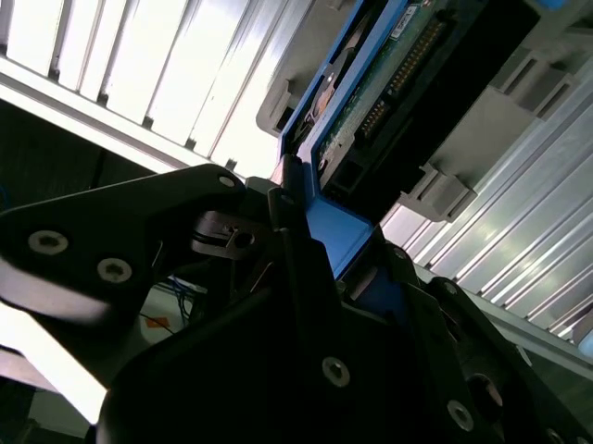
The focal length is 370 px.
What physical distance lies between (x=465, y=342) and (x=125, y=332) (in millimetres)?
90

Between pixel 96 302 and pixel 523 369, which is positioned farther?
pixel 523 369

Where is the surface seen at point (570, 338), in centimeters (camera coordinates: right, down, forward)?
(35.0, 15.1, 46.2)

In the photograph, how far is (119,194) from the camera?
3.47 inches

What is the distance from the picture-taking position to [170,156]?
337 millimetres

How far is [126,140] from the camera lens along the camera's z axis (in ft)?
1.076

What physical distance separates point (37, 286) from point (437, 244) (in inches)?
14.86

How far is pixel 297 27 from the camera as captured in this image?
0.279 m

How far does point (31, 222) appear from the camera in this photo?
0.070 m

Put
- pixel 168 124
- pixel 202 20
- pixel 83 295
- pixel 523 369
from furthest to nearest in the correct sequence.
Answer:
pixel 168 124, pixel 202 20, pixel 523 369, pixel 83 295

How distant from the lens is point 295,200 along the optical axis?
0.119 metres

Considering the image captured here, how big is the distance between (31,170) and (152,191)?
4.745ft

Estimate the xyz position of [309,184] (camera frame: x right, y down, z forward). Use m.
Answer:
(0.005, -0.013, 0.138)

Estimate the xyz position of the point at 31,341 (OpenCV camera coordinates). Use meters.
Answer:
(-0.049, 0.023, 0.067)

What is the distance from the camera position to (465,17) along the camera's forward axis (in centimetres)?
10.2

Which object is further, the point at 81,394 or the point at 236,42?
the point at 236,42

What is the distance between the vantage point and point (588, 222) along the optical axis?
14.66 inches

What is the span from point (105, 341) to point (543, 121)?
0.373 metres

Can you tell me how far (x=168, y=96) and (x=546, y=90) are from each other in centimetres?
30.3

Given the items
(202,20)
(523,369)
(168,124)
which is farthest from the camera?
(168,124)

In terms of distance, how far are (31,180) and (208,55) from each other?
4.219 feet

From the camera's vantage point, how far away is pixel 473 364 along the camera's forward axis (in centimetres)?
10.0
